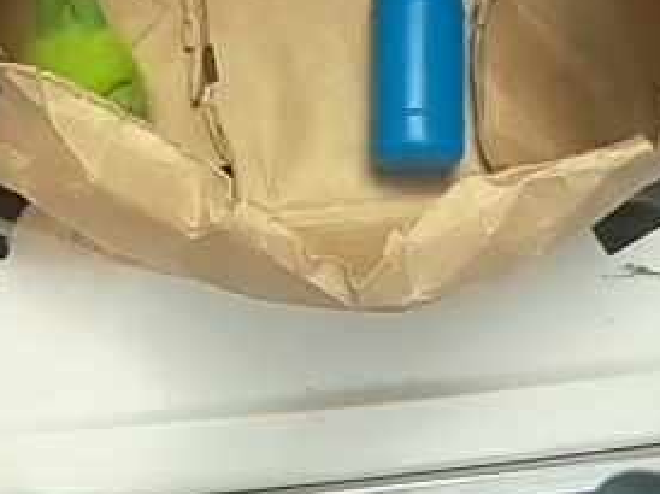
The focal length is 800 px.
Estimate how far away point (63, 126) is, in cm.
17.3
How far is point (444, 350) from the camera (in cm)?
28.9
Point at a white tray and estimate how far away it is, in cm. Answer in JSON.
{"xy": [311, 367], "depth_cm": 29.0}
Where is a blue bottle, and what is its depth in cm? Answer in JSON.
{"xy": [420, 42], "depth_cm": 27.1}
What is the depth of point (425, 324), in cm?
28.9
